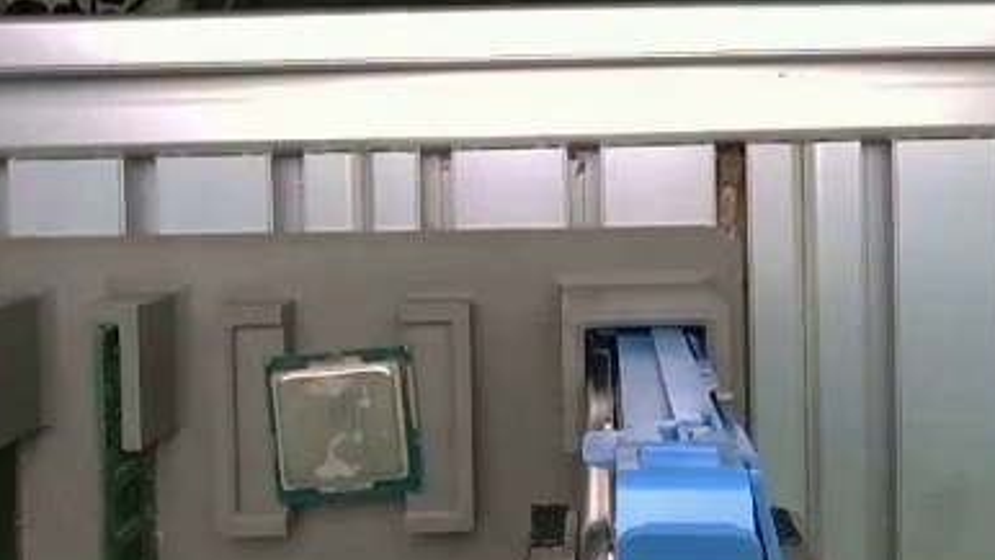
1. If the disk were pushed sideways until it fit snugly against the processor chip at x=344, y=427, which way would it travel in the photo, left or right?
left
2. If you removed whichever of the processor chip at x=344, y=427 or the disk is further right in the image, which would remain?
the processor chip
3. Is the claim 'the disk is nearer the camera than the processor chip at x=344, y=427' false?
no
